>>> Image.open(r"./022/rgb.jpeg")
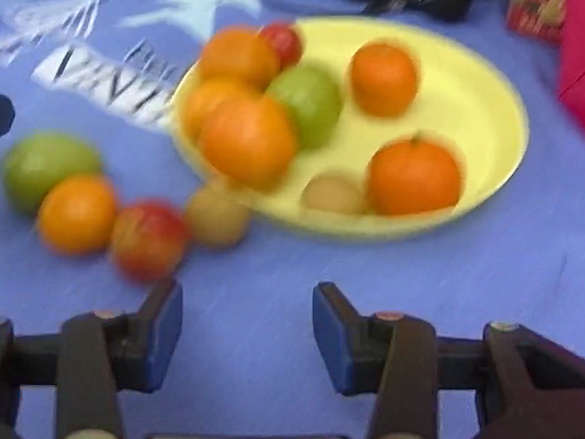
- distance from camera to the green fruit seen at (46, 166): 21 cm
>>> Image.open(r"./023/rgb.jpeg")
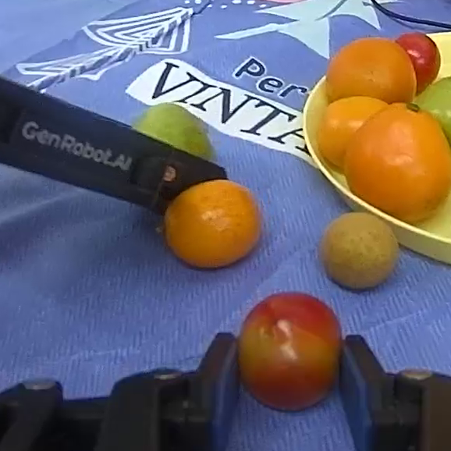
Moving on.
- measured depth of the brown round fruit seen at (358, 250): 19 cm
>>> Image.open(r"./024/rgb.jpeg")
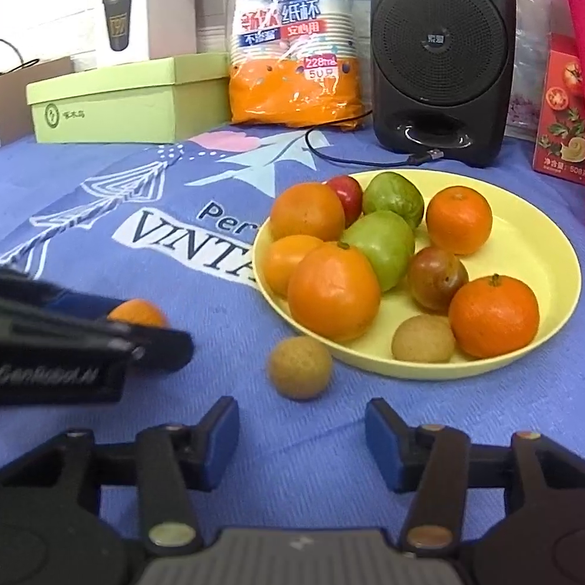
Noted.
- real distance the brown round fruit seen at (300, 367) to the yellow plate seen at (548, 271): 16 cm
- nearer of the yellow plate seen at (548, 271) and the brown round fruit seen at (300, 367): the brown round fruit
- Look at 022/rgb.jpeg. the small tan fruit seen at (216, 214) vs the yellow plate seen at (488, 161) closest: the small tan fruit
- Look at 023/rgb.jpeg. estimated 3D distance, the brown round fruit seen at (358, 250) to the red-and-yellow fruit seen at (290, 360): 7 cm
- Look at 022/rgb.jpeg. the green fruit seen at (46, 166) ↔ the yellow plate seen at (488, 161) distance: 21 cm
